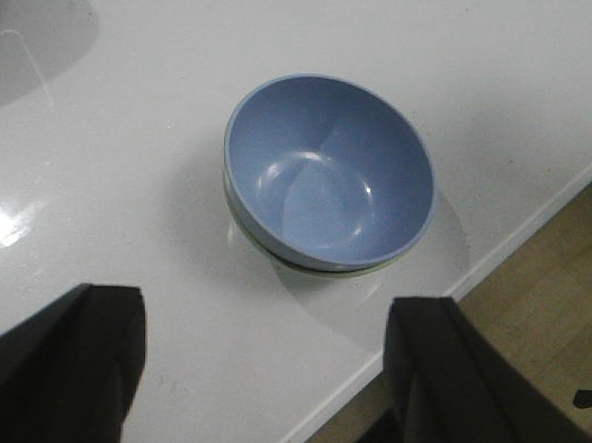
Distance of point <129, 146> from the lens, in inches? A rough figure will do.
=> approximately 16 in
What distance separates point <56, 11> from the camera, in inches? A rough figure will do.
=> approximately 18 in
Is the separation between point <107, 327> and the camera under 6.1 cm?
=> nope
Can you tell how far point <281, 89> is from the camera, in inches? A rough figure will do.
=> approximately 14 in
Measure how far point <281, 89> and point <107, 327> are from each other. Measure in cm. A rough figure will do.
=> approximately 28 cm
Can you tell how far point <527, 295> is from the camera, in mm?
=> approximately 1238 mm
